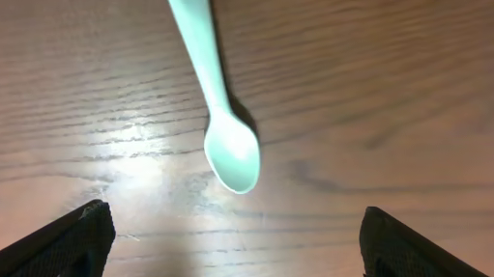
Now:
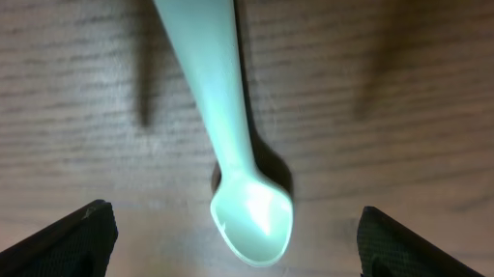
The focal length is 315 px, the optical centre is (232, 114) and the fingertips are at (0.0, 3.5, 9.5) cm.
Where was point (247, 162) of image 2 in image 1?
[225, 102]
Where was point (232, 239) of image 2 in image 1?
[219, 173]
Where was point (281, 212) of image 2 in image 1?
[251, 144]
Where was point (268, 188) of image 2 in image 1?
[239, 125]
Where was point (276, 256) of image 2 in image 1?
[250, 185]
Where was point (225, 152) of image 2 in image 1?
[210, 93]
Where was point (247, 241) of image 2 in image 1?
[230, 174]
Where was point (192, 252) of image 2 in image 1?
[191, 199]
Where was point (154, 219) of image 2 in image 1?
[160, 167]
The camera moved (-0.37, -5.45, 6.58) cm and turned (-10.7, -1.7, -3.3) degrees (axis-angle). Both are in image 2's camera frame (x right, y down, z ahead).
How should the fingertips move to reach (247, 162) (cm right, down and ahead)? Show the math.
In image 1: (225, 102)
Lens distortion: small
With the camera's turn undone = (225, 102) rotated by (10.7, 1.7, 3.3) degrees = (237, 42)
Shift in y = 42 − 162 = -120 px
Pixels from centre = 42 − 114 = -72 px
Depth = (focal length × move down − pixels from centre × move ahead) ÷ shift = (315 × (-5.45) − (-72) × 6.58) ÷ (-120) = (-1716.75 − (-473.76)) ÷ (-120) = -1242.99 ÷ (-120) = 10.4 cm
Right of the camera = (x − centre x) × depth ÷ focal length = (247 − 232) × 10.4 ÷ 315 = 0.5 cm
Down from the camera = (y − centre y) × depth ÷ focal length = (162 − 114) × 10.4 ÷ 315 = 1.6 cm
From the fingertips = (right, down, depth) − fingertips = (0.5, 1.6, 10.4) − (0.0, 3.5, 9.5) = (0.5, -1.9, 0.9) cm
Between the fingers? no
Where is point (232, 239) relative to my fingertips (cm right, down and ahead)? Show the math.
In image 1: (219, 173)
Lens distortion: small
With the camera's turn undone = (219, 173) rotated by (10.7, 1.7, 3.3) degrees = (227, 113)
Shift in y = 113 − 239 = -126 px
Pixels from centre = 113 − 114 = -1 px
Depth = (focal length × move down − pixels from centre × move ahead) ÷ shift = (315 × (-5.45) − (-1) × 6.58) ÷ (-126) = (-1716.75 − (-6.58)) ÷ (-126) = -1710.17 ÷ (-126) = 13.6 cm
Right of the camera = (x − centre x) × depth ÷ focal length = (232 − 232) × 13.6 ÷ 315 = 0.0 cm
Down from the camera = (y − centre y) × depth ÷ focal length = (239 − 114) × 13.6 ÷ 315 = 5.4 cm
From the fingertips = (right, down, depth) − fingertips = (0.0, 5.4, 13.6) − (0.0, 3.5, 9.5) = (0.0, 1.9, 4.1) cm
Between the fingers? no
